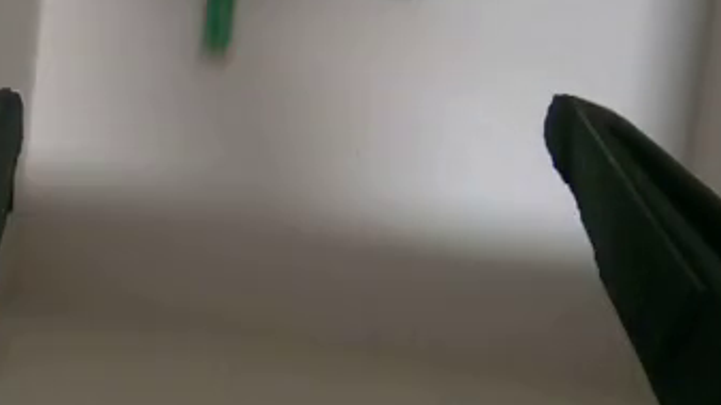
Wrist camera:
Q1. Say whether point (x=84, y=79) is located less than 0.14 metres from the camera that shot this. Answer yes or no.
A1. No

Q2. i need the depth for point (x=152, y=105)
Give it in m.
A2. 0.360 metres

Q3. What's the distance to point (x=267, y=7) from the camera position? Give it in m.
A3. 0.359 metres

